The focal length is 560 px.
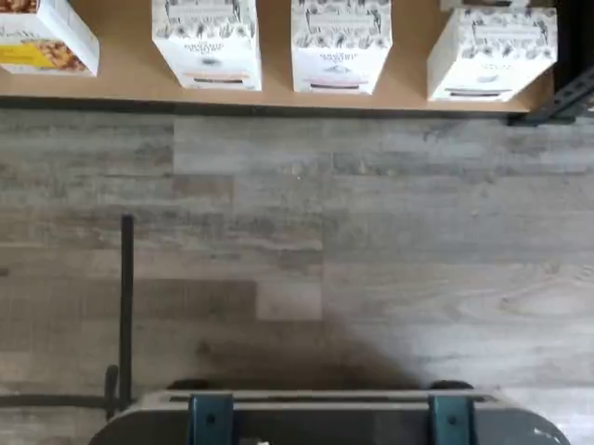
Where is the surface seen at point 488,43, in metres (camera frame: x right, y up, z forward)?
(0.219, 0.226, 0.672)

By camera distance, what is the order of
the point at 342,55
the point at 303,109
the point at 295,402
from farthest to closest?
1. the point at 303,109
2. the point at 342,55
3. the point at 295,402

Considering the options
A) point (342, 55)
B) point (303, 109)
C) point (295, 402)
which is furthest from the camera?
point (303, 109)

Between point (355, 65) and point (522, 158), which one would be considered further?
point (522, 158)

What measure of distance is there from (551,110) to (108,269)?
28.73 inches

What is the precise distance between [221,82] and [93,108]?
243 millimetres

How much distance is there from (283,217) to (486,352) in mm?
390

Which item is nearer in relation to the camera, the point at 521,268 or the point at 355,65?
the point at 355,65

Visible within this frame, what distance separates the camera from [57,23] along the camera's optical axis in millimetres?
703

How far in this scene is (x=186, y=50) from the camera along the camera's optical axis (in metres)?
0.711

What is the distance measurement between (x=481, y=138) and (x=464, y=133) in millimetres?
29

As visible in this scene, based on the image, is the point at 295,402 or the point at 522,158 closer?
the point at 295,402

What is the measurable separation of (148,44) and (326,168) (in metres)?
0.334

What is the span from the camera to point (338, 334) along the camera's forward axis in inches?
35.31

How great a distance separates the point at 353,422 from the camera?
21.93 inches

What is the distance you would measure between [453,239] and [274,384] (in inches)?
14.59

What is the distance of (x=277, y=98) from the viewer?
2.811 feet

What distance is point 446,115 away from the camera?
90.2 cm

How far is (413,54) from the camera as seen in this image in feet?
2.818

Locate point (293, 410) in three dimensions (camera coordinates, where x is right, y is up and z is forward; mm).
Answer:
(-11, -177, 558)

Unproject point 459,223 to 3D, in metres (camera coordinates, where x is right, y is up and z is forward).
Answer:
(0.252, 0.014, 0.913)

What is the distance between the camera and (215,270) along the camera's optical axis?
2.972 feet

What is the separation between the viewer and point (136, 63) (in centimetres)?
85.8
